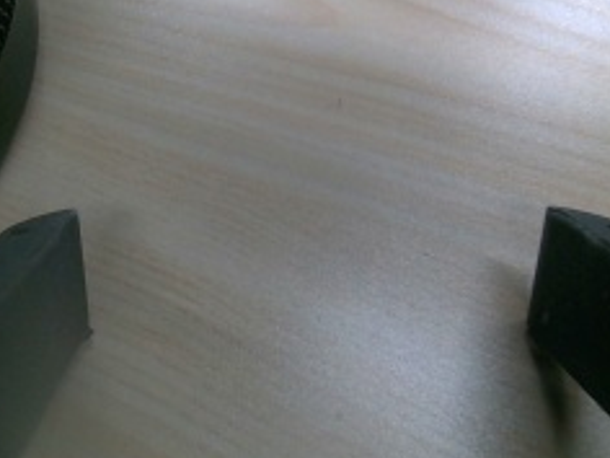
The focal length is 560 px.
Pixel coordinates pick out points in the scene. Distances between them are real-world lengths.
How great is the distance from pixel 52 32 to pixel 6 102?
0.030 m

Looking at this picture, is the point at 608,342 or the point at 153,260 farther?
the point at 153,260

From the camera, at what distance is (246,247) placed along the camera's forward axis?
0.389 ft

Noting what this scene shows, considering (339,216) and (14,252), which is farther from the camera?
(339,216)

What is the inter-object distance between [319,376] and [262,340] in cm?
1.3

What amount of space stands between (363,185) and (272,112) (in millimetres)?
28

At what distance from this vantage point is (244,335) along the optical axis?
111 millimetres

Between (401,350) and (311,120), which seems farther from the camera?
(311,120)

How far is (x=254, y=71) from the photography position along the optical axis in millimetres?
138

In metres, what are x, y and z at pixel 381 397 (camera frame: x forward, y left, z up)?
(0.107, -0.014, -0.031)

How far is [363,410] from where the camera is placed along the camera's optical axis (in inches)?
4.17

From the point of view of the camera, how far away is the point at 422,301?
4.52 inches

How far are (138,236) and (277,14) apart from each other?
0.071 metres

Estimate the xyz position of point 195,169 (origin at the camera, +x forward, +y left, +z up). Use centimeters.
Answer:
(12.6, 2.5, 1.4)

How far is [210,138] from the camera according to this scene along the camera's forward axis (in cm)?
12.9

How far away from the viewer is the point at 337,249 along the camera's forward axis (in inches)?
4.68

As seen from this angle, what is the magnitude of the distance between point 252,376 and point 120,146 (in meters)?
0.061

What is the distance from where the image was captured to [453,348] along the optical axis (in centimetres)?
11.1

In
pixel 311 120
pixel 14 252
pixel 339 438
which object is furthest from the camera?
pixel 311 120

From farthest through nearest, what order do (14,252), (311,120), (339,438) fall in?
(311,120)
(339,438)
(14,252)

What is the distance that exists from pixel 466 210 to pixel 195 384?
67 millimetres

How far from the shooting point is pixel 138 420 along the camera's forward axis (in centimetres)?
10.3

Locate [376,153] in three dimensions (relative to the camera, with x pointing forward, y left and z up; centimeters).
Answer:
(12.8, -1.6, 1.7)
